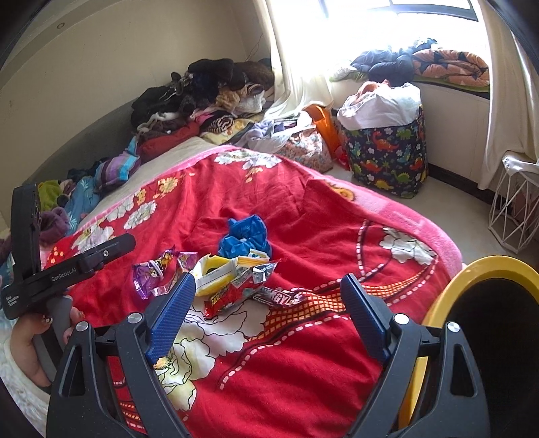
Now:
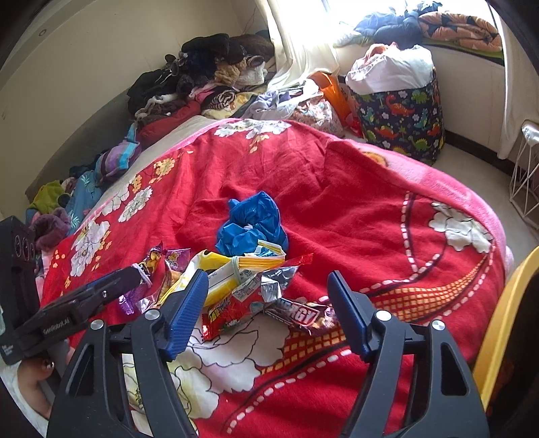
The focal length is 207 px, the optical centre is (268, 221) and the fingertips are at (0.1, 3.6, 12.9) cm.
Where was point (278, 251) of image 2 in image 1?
[264, 256]
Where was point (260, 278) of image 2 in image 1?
[252, 270]
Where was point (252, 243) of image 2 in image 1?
[246, 251]
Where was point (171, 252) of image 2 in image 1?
[183, 253]
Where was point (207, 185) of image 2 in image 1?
[210, 206]
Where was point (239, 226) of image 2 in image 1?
[236, 239]
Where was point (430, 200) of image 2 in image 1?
[381, 226]
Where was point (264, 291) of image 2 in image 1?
[255, 278]
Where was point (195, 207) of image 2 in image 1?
[200, 222]
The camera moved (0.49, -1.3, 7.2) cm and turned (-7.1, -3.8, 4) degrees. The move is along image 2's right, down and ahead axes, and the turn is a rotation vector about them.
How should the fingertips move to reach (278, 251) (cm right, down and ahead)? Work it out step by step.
Same point in image 1: (264, 256)
Lens distortion: small
Without the rotation = (264, 256) rotated by (7.1, 3.8, -4) degrees = (279, 230)
Parallax in y = 230 - 251 = -21 px
Pixels from centre = 230 - 221 = 9 px
Depth = (focal length * move down - pixels from centre * move ahead) / parallax = (207 * (-1.3) - 9 * 7.2) / (-21) = (-269.1 - 64.8) / (-21) = -333.9 / (-21) = 15.9 cm
Right of the camera = (x - centre x) * depth / focal length = (278 - 268) * 15.9 / 207 = 0.8 cm
Down from the camera = (y - centre y) * depth / focal length = (251 - 221) * 15.9 / 207 = 2.3 cm
Offset = (right, down, depth) - fingertips = (0.8, 2.3, 15.9) - (0.1, 3.6, 12.9) = (0.7, -1.3, 3.0) cm
Between the fingers? no
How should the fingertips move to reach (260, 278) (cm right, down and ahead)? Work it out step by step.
Same point in image 1: (252, 270)
Lens distortion: small
Without the rotation = (252, 270) rotated by (7.1, 3.8, -4) degrees = (268, 244)
Parallax in y = 244 - 278 = -34 px
Pixels from centre = 244 - 221 = 23 px
Depth = (focal length * move down - pixels from centre * move ahead) / parallax = (207 * (-1.3) - 23 * 7.2) / (-34) = (-269.1 - 165.6) / (-34) = -434.7 / (-34) = 12.8 cm
Right of the camera = (x - centre x) * depth / focal length = (260 - 268) * 12.8 / 207 = -0.5 cm
Down from the camera = (y - centre y) * depth / focal length = (278 - 221) * 12.8 / 207 = 3.5 cm
Offset = (right, down, depth) - fingertips = (-0.5, 3.5, 12.8) - (0.1, 3.6, 12.9) = (-0.6, -0.1, -0.1) cm
Between the fingers? yes
